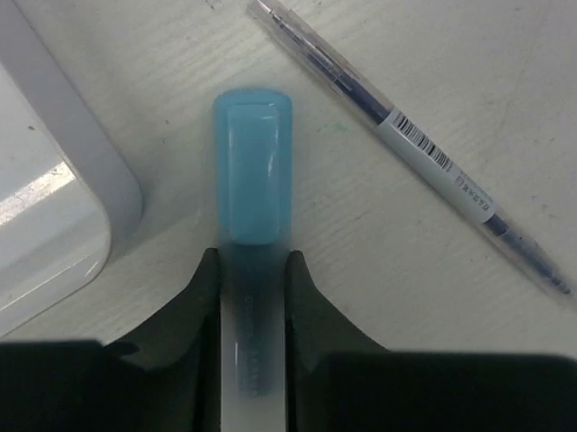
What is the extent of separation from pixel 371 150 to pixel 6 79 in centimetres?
11.3

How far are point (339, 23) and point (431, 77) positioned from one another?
0.034 meters

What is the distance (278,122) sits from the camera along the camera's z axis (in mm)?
129

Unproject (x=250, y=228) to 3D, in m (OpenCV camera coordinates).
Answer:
(-0.012, 0.004, 0.138)

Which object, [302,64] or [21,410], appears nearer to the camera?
[21,410]

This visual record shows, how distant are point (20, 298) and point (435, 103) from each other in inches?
5.85

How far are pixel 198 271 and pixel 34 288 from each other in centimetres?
6.0

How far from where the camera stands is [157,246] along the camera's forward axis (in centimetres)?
14.8

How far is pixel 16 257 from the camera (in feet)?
0.468

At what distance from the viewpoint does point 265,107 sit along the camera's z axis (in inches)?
5.00

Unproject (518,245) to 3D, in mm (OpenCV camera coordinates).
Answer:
(79, 10, 157)

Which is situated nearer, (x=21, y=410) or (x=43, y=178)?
(x=21, y=410)

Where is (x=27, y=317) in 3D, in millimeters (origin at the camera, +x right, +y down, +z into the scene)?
(-87, 34, 148)

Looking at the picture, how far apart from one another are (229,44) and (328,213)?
61mm

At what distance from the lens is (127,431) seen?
0.046 metres

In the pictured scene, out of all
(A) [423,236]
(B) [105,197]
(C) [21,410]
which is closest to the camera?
(C) [21,410]

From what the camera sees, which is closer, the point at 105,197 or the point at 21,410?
the point at 21,410

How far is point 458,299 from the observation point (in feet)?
0.530

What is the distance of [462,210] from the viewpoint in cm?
15.3

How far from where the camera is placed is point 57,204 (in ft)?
0.459

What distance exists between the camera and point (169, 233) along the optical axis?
14.7 centimetres

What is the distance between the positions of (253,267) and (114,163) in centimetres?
5.4

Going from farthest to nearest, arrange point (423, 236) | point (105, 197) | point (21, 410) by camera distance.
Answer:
point (423, 236)
point (105, 197)
point (21, 410)
